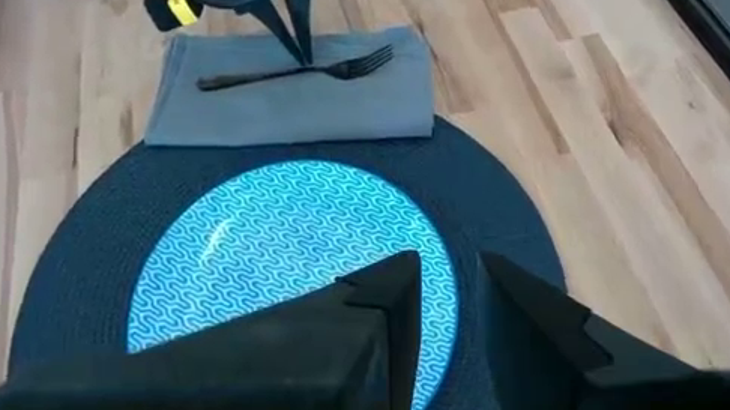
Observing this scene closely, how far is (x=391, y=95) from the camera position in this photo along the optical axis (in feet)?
1.40

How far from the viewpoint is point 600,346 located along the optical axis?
0.06 metres

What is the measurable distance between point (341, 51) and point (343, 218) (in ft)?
0.57

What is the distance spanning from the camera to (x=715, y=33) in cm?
44.1

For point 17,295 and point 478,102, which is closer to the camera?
point 17,295

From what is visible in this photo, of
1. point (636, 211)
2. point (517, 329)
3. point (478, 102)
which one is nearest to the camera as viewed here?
point (517, 329)

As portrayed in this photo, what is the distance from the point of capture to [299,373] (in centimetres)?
4.6

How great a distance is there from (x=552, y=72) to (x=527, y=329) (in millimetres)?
424

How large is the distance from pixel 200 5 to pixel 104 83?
140mm

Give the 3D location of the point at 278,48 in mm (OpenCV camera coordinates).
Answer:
(-79, -145, 459)

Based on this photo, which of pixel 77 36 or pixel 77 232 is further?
pixel 77 36

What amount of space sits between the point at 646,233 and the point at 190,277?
34.0cm

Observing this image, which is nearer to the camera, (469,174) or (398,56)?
(469,174)

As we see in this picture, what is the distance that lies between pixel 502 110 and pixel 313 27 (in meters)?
0.20

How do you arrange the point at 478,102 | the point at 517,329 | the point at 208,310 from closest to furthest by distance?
the point at 517,329, the point at 208,310, the point at 478,102

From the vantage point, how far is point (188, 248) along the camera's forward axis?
13.79 inches

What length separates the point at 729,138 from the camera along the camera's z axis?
40.3 cm

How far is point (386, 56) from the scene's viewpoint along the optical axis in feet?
1.47

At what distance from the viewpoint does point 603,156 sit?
0.40 metres

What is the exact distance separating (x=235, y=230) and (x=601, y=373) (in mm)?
326

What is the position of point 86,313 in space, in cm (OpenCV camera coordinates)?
(-18.9, 7.4, 35.2)

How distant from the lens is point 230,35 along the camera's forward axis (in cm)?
47.5

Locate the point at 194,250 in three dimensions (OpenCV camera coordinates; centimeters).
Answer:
(-11.7, 3.1, 35.1)
